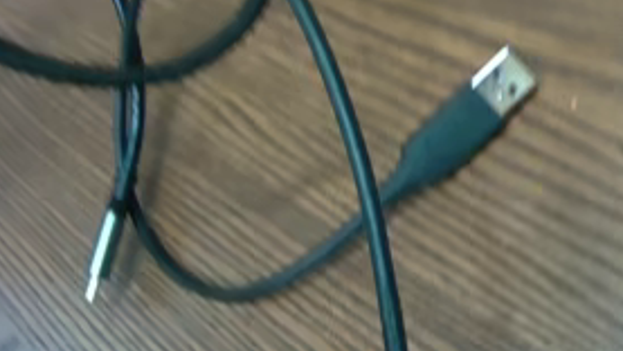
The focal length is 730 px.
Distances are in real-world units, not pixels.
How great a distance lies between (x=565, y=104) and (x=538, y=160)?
16mm

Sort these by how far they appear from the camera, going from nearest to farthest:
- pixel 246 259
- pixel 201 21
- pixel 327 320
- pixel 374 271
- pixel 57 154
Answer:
pixel 374 271 < pixel 327 320 < pixel 246 259 < pixel 201 21 < pixel 57 154

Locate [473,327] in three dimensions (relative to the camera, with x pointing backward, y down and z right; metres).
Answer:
(-0.175, 0.037, 0.040)

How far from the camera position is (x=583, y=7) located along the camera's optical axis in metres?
0.185

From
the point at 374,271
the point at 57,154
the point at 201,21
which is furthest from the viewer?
the point at 57,154

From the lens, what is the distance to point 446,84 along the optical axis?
20.4 centimetres

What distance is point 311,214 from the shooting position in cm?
21.9

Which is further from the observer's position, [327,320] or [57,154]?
[57,154]

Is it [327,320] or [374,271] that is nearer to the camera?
[374,271]

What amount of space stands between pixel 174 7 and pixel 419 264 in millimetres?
159

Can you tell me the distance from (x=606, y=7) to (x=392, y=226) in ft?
0.269

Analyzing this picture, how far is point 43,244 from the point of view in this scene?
0.294 metres

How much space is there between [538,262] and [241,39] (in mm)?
141

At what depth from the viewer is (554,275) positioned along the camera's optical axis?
0.166 meters

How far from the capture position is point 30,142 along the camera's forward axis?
12.77 inches

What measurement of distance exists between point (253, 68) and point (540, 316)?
0.445ft

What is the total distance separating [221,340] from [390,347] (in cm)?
6.2

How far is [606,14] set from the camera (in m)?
0.180

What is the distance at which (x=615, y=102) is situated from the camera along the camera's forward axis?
0.560 ft

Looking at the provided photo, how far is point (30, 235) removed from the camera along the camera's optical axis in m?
0.301

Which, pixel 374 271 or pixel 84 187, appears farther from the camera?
pixel 84 187

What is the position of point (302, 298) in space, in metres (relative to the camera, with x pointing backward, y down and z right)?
(-0.211, 0.034, -0.002)

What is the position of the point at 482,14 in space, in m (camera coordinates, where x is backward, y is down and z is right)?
(-0.205, -0.046, 0.049)
